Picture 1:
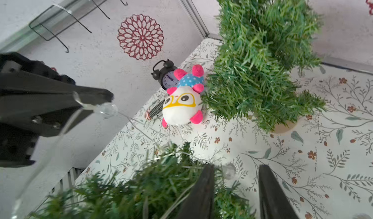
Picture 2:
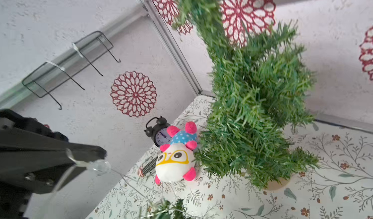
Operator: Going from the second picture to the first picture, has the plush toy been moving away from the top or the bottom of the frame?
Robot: the bottom
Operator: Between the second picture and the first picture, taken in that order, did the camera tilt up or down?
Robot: down
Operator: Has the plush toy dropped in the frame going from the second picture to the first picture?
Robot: no
